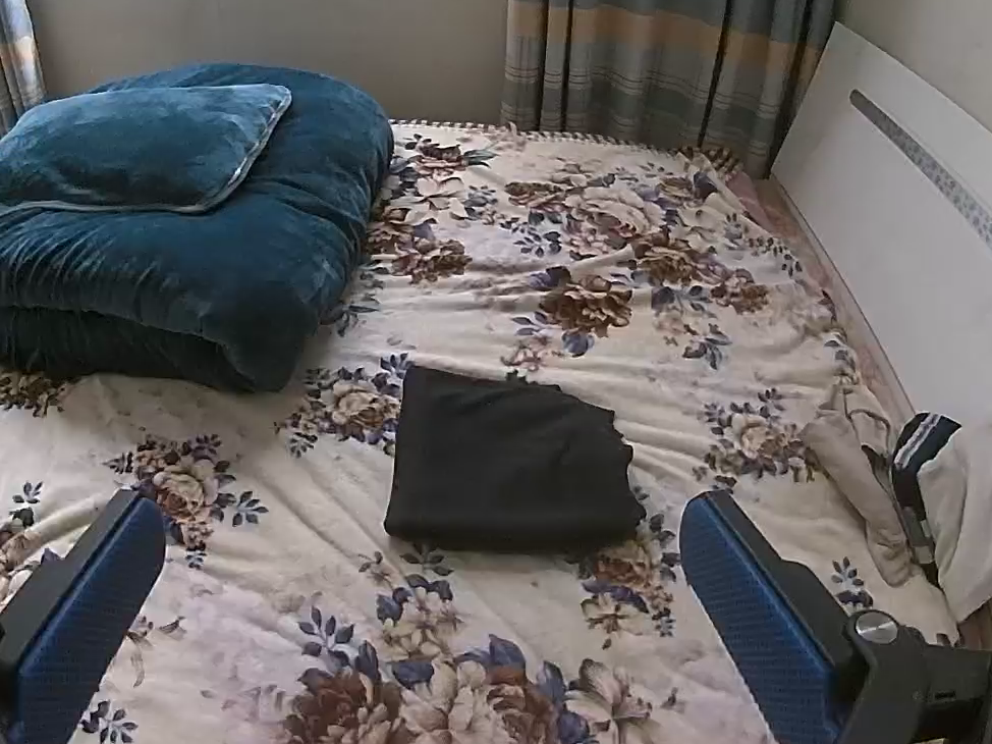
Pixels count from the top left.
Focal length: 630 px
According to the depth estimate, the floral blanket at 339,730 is 52.0 cm from the camera.
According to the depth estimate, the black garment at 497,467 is 74.7 cm from the camera.
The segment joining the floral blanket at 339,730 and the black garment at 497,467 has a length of 36.7 cm.
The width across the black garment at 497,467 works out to 29.7 cm.
